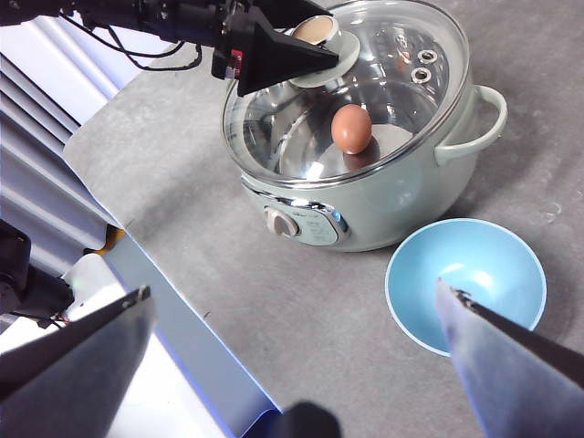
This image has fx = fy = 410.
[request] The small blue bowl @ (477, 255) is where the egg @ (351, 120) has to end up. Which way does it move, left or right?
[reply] right
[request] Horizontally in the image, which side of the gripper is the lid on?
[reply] right
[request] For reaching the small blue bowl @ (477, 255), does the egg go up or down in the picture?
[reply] down
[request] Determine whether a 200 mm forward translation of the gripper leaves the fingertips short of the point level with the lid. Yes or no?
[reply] Yes.
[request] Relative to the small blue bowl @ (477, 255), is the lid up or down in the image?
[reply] up
